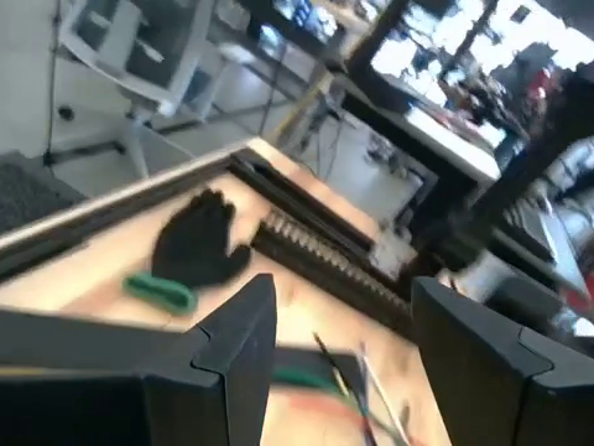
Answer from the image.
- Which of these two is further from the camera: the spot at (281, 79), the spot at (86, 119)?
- The spot at (281, 79)
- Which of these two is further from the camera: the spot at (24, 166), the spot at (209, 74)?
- The spot at (209, 74)
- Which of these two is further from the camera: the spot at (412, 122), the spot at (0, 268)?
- The spot at (412, 122)
